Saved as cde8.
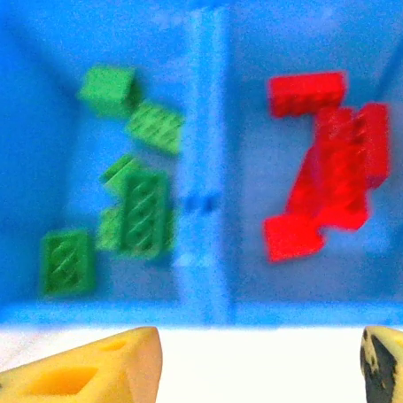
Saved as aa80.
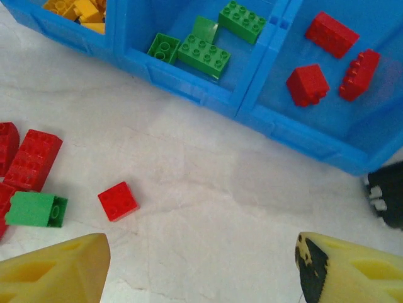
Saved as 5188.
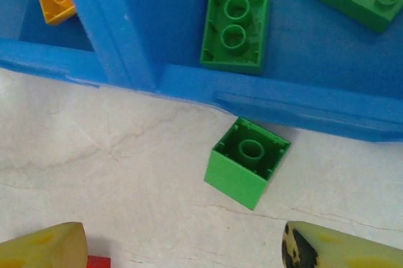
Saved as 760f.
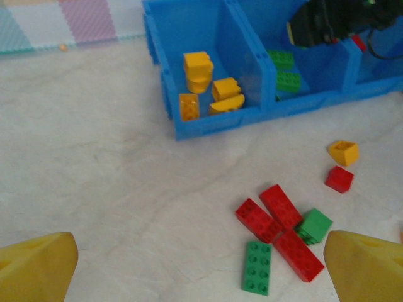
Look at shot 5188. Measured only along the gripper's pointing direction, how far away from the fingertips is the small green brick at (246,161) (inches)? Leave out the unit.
2.8
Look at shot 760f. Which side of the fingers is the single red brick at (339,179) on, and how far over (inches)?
8.9 right
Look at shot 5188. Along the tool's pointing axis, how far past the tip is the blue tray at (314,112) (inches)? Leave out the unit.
1.9
